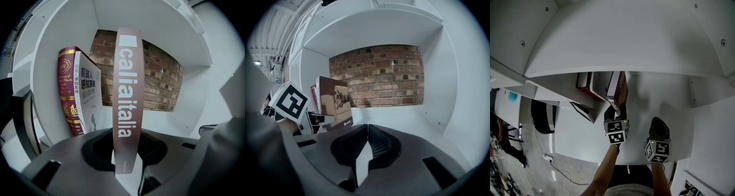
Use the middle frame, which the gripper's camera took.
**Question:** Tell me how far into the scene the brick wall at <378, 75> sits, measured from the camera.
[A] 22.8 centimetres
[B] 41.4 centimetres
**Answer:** [B]

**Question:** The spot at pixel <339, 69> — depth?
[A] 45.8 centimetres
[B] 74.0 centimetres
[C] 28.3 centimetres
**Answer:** [A]

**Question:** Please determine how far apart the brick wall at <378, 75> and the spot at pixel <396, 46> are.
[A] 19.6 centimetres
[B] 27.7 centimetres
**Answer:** [B]

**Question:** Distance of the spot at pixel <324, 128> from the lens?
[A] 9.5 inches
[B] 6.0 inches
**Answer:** [B]

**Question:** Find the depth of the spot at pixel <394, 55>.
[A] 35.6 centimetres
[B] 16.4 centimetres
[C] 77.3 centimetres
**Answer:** [A]

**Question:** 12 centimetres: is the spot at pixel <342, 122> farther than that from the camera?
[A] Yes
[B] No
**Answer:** [A]

